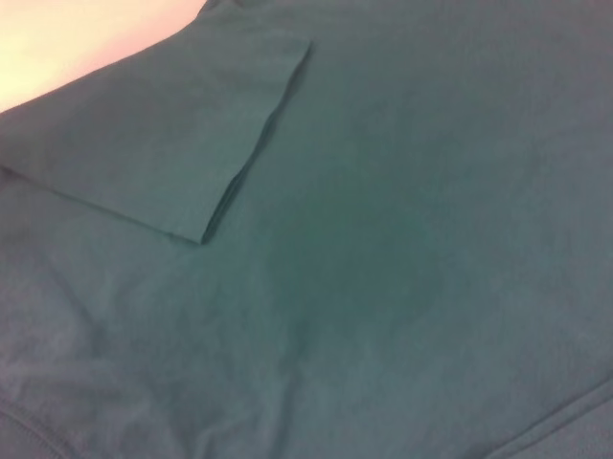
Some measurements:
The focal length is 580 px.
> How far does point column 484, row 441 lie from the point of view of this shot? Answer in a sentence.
Point column 484, row 441 has a depth from the camera of 27.5cm.
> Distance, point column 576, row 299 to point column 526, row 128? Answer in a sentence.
The actual distance between point column 576, row 299 and point column 526, row 128 is close to 12.5cm.
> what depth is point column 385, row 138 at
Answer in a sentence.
The distance between the lens and point column 385, row 138 is 38.2cm.
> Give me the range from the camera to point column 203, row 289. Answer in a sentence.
The depth of point column 203, row 289 is 32.3cm.
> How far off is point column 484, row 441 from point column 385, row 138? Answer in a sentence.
Measured point to point, point column 385, row 138 and point column 484, row 441 are 19.5cm apart.
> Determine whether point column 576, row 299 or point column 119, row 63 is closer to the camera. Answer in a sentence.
Between point column 576, row 299 and point column 119, row 63, the lens is nearest to point column 576, row 299.
